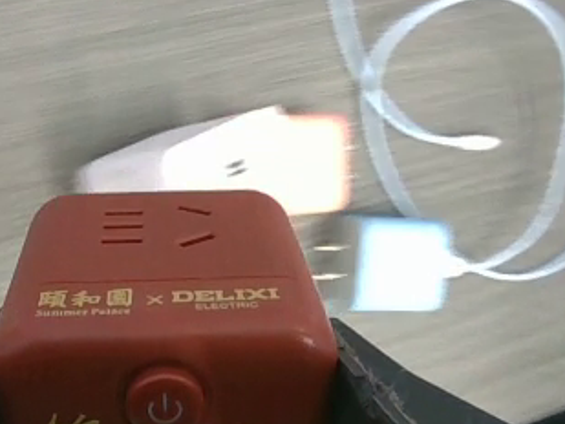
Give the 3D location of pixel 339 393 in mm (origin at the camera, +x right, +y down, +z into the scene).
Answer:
(9, 31, 121)

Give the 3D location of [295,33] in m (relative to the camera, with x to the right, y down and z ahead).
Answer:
(0.005, -0.078, 0.321)

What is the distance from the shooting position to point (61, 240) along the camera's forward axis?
12.9 cm

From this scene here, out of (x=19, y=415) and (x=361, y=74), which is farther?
(x=361, y=74)

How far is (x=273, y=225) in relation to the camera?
140mm

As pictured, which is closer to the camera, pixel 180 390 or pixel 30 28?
pixel 180 390

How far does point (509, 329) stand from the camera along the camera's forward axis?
0.390 metres

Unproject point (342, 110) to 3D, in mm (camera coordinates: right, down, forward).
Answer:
(26, -46, 335)

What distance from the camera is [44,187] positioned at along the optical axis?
0.912 feet

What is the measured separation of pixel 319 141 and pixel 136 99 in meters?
0.077

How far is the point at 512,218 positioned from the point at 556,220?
0.029 meters

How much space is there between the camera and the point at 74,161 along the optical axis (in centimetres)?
28.2

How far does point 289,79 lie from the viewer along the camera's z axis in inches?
12.65

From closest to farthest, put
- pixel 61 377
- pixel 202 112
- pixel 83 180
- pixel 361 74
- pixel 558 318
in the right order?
pixel 61 377, pixel 83 180, pixel 202 112, pixel 361 74, pixel 558 318

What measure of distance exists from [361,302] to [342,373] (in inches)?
8.01

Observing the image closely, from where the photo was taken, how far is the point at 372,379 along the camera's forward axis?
108 millimetres

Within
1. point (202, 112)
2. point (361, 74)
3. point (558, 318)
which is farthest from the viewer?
point (558, 318)

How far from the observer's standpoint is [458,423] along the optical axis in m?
0.092

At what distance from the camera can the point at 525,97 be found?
380 mm

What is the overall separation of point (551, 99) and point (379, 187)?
0.358ft

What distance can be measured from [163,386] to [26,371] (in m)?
0.021

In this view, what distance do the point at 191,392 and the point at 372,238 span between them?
0.709ft

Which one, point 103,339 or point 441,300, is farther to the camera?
point 441,300
